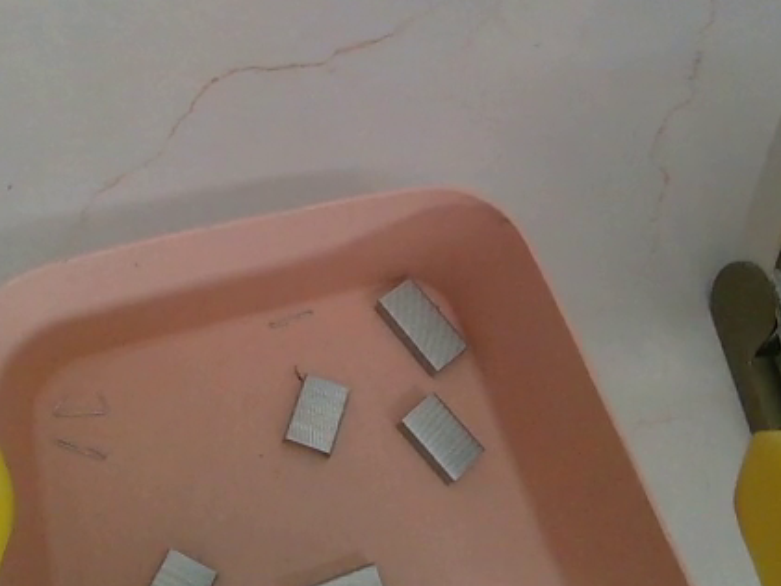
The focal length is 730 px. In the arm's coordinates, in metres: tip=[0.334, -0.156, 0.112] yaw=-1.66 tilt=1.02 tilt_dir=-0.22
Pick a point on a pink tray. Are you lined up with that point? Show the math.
Pink tray: pixel (184, 331)
Where the gripper would land if it went straight down: (292, 557)
Offset right in the image ≈ -0.031 m
Offset up in the image ≈ 0.053 m
Image right, in the arm's axes = (cos(yaw), sin(yaw)) = (cos(-1.66), sin(-1.66)) = (-0.089, -0.996)
Image up, in the arm's axes = (-sin(yaw), cos(yaw)) = (0.996, -0.089)
Move = offset right × image right + offset up × image up = -0.031 × (-0.089, -0.996) + 0.053 × (0.996, -0.089) = (0.056, 0.026) m
New position = tip + move = (0.334, -0.156) + (0.056, 0.026) = (0.390, -0.130) m
Length of the move = √(0.056² + 0.026²) = 0.062 m
Lined up (within 0.02 m)? 0.062 ≥ 0.02, so no
